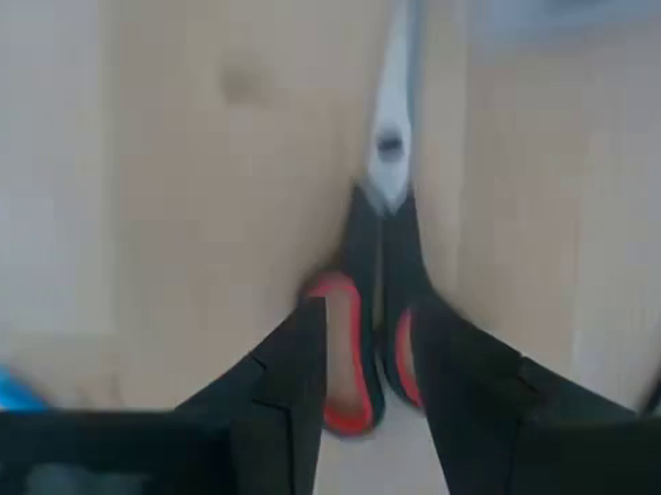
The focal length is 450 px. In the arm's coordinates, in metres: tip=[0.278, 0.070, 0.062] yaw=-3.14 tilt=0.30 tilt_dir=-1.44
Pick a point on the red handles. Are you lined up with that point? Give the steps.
Red handles: at (347, 360)
Going straight down, the gripper lands at: (352, 285)
Error right in the picture ≈ -0.002 m
Error up in the picture ≈ -0.030 m
Picture right, in the arm's axes = (cos(yaw), sin(yaw)) = (cos(-3.14), sin(-3.14)) = (-1.000, -0.002)
Picture up, in the arm's axes = (-sin(yaw), cos(yaw)) = (0.002, -1.000)
Move = error right × picture right + error up × picture up = -0.002 × (-1.000, -0.002) + (-0.030) × (0.002, -1.000) = (0.002, 0.030) m
New position = tip + move = (0.278, 0.070) + (0.002, 0.030) = (0.280, 0.100) m
Distance to move = √(0.002² + 0.030²) = 0.030 m
Lined up (within 0.02 m)? 0.030 ≥ 0.02, so no
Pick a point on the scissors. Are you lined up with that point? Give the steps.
Scissors: at (371, 296)
Going straight down, the gripper lands at: (352, 285)
Error right in the picture ≈ 0.007 m
Error up in the picture ≈ -0.004 m
Picture right, in the arm's axes = (cos(yaw), sin(yaw)) = (cos(-3.14), sin(-3.14)) = (-1.000, -0.002)
Picture up, in the arm's axes = (-sin(yaw), cos(yaw)) = (0.002, -1.000)
Move = error right × picture right + error up × picture up = 0.007 × (-1.000, -0.002) + (-0.004) × (0.002, -1.000) = (-0.007, 0.004) m
New position = tip + move = (0.278, 0.070) + (-0.007, 0.004) = (0.271, 0.074) m
Distance to move = √((-0.007)² + 0.004²) = 0.008 m
Lined up (within 0.02 m)? 0.008 < 0.02, so yes
